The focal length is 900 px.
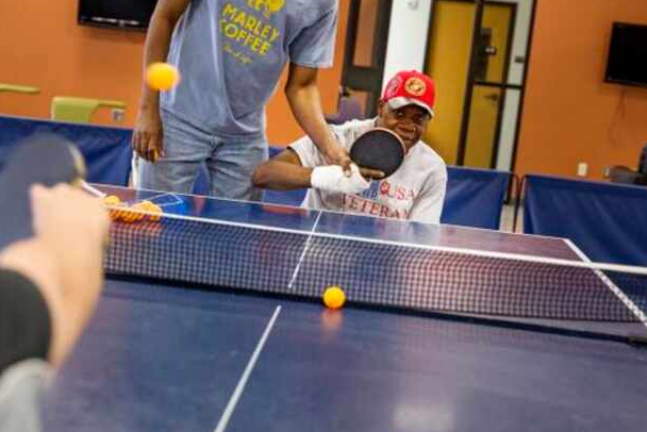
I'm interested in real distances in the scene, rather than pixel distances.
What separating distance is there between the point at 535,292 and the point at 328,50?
1.31 metres

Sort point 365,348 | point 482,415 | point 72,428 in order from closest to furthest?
point 72,428 < point 482,415 < point 365,348

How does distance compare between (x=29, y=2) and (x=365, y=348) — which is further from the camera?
(x=29, y=2)

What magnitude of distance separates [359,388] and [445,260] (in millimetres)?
1304

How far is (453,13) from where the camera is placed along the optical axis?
1249 centimetres

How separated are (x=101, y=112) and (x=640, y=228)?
6822 millimetres

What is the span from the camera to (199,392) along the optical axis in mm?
1652

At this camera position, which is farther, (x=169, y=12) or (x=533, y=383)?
(x=169, y=12)

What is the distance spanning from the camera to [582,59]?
10.6 meters

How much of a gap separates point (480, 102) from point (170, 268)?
981 cm

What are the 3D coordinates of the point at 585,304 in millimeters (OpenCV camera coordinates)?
(814, 275, 2848)

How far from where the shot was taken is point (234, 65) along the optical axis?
10.8 feet

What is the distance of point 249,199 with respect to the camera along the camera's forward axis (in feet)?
12.1

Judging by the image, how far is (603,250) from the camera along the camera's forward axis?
17.2 feet

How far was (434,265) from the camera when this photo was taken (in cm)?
291

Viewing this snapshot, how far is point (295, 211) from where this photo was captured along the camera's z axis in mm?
3621

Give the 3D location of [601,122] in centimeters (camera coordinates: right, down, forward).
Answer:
(326, -110, 1070)

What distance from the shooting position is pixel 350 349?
203cm

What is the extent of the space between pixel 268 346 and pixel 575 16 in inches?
374

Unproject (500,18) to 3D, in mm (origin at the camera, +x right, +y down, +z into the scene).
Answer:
(2292, -2556, 11704)

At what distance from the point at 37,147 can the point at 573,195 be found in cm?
461

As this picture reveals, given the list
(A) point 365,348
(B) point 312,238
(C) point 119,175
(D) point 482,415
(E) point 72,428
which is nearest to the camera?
(E) point 72,428
